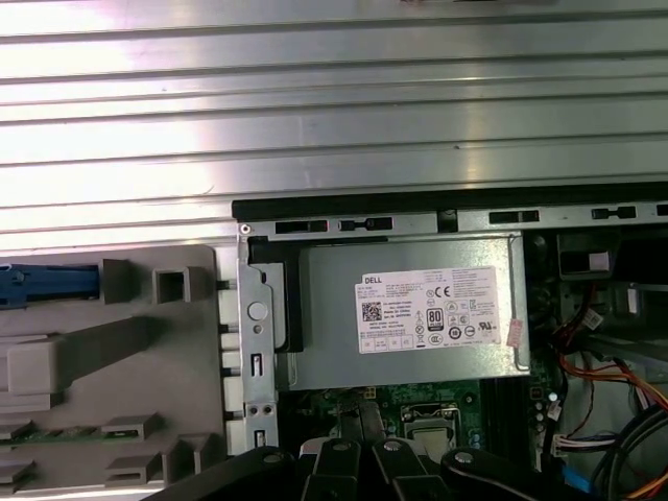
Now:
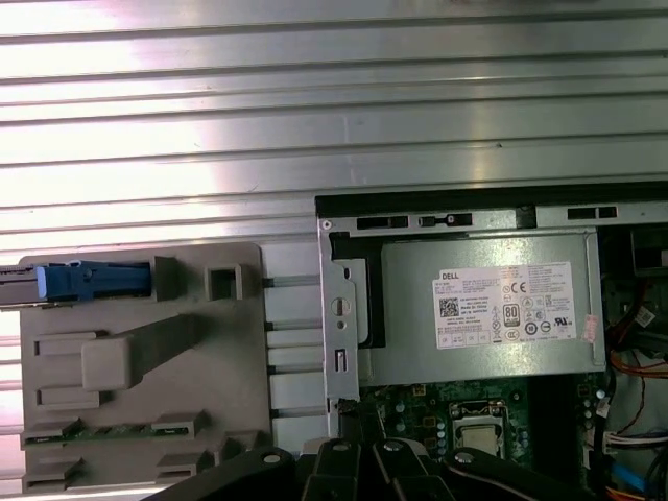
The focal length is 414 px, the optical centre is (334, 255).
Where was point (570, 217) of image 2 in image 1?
[492, 221]
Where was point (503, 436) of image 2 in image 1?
[455, 439]
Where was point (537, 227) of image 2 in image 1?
[458, 230]
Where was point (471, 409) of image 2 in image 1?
[423, 412]
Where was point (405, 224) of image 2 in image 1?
[324, 229]
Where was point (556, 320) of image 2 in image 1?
[481, 325]
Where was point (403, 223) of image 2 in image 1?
[322, 228]
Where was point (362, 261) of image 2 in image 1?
[280, 265]
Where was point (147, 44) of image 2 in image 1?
[102, 46]
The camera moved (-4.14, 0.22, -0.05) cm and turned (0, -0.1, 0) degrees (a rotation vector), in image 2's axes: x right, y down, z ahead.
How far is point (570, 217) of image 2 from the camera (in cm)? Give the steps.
Match in image 1: (492, 221)
Lens distortion: small
Corrected for the turn = (492, 221) rotated by (0, 0.1, 0) degrees = (493, 221)
Parallax in x = 493 - 570 = -77 px
Pixels from centre = 493 - 334 = 159 px
Depth = (focal length * move right - pixels from centre * move ahead) / parallax = (414 * (-4.14) - 159 * (-0.05)) / (-77) = (-1713.96 - (-7.95)) / (-77) = -1706.01 / (-77) = 22.2 cm
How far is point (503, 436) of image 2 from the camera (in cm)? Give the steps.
Match in image 1: (455, 439)
Lens distortion: small
Corrected for the turn = (455, 439) rotated by (0, 0.1, 0) degrees = (456, 439)
Parallax in x = 456 - 503 = -47 px
Pixels from centre = 456 - 334 = 122 px
Depth = (focal length * move right - pixels from centre * move ahead) / parallax = (414 * (-4.14) - 122 * (-0.05)) / (-47) = (-1713.96 - (-6.1)) / (-47) = -1707.86 / (-47) = 36.3 cm
